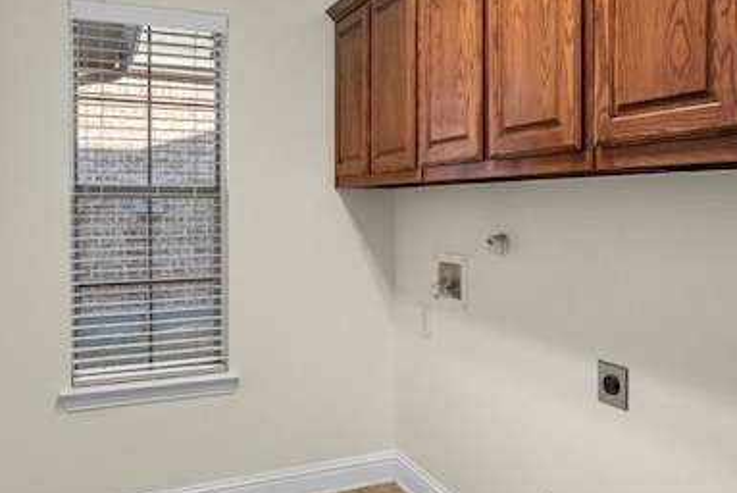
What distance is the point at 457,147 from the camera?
199 cm

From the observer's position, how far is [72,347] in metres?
2.72

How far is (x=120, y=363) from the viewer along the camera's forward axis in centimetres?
281

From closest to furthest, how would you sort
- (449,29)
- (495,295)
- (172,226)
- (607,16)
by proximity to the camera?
(607,16), (449,29), (495,295), (172,226)

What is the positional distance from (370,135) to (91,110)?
1.13 m

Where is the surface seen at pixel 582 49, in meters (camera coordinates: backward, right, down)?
(-1.46, 0.49, -0.45)

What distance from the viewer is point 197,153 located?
9.38ft

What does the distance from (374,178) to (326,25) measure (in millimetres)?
860

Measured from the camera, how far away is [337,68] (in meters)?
2.97

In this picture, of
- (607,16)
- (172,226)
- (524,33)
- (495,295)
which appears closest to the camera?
(607,16)

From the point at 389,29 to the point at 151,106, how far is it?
3.49 ft

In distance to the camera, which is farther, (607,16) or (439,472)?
(439,472)

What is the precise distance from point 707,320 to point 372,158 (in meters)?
1.42

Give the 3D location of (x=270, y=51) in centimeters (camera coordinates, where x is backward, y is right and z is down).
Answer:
(-290, -43, -87)

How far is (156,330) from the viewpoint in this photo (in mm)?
2844

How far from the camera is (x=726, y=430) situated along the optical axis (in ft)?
5.05

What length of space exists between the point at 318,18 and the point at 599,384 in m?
2.00

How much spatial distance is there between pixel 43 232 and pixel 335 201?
120cm

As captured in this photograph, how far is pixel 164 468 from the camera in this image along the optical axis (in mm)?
2873

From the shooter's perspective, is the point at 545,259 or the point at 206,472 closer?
the point at 545,259

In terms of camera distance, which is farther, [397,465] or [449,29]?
[397,465]

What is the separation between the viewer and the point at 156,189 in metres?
2.80

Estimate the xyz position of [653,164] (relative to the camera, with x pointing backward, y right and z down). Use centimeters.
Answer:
(-131, 58, -17)
